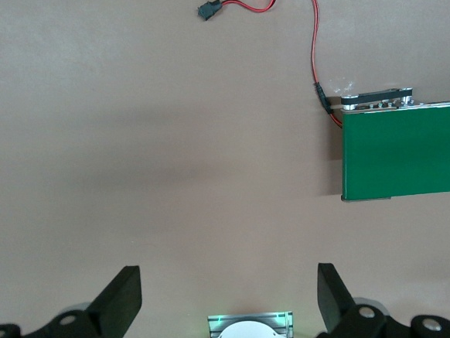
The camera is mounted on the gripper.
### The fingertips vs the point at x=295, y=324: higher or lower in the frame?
Higher

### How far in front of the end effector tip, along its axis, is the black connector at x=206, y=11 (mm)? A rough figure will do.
Around 328mm

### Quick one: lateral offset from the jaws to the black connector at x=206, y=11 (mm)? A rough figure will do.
Left 58mm

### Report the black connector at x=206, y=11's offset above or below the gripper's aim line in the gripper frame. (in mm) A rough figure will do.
Up 265mm

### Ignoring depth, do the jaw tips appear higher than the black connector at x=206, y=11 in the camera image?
No

